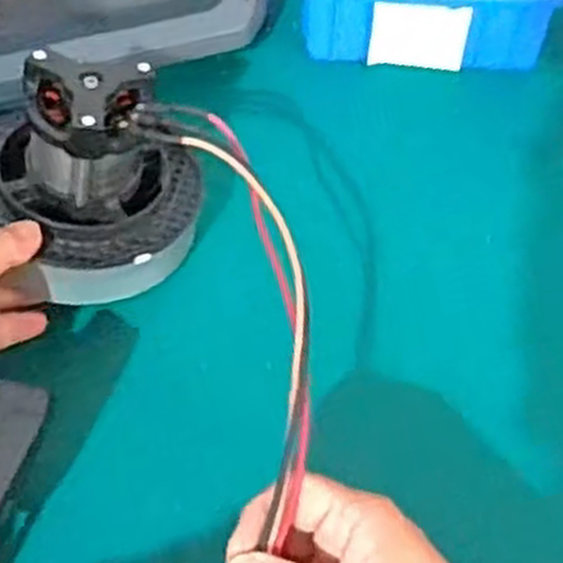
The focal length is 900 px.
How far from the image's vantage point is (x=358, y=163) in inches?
22.08

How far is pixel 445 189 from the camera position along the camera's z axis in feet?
1.83

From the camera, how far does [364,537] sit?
13.60 inches

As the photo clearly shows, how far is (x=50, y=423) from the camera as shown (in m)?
0.47

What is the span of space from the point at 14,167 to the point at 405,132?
24.1cm

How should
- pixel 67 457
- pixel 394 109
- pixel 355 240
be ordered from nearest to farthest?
pixel 67 457, pixel 355 240, pixel 394 109

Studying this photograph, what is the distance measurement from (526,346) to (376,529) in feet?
0.67

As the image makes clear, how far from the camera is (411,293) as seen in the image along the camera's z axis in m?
0.52

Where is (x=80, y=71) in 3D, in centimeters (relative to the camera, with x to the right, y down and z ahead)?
(-9.8, -10.4, 44.8)

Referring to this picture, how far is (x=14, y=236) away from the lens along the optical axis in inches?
17.35

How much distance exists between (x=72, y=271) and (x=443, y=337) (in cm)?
20.4

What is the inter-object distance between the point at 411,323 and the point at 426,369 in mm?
28

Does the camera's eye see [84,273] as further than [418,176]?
No

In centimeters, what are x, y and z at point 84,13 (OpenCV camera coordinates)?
(-12.5, -17.0, 57.7)

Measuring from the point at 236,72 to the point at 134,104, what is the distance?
15.2cm

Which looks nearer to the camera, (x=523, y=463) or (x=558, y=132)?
(x=523, y=463)

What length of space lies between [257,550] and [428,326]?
0.645 feet

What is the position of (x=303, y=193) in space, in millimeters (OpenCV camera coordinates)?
(13, -53, 543)

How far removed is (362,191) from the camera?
551 millimetres

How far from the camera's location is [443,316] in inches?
20.36

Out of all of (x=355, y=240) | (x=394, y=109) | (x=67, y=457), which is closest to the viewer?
(x=67, y=457)

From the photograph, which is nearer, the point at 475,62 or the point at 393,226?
the point at 393,226

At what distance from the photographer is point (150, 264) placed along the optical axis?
0.48 meters
